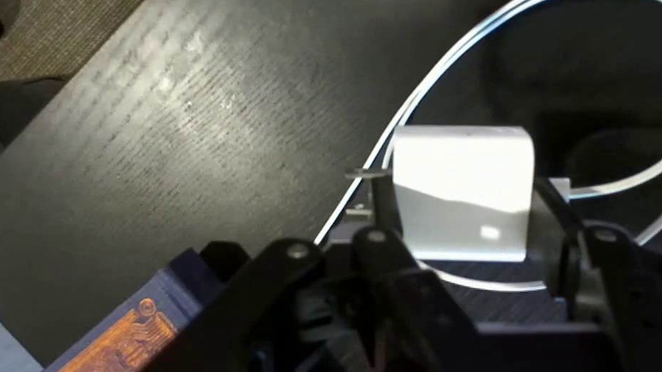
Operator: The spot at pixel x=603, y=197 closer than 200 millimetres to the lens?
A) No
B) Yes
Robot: A
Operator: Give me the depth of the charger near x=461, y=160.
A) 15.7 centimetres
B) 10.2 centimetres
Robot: A
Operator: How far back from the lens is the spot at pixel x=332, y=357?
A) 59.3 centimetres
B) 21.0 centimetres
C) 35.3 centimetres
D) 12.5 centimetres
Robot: C
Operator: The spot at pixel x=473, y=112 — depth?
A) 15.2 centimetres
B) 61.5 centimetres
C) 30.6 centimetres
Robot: C
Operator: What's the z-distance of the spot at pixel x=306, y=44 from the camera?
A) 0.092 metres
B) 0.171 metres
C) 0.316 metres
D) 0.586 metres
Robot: C
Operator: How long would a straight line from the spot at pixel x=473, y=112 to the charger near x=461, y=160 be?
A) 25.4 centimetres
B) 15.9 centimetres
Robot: B
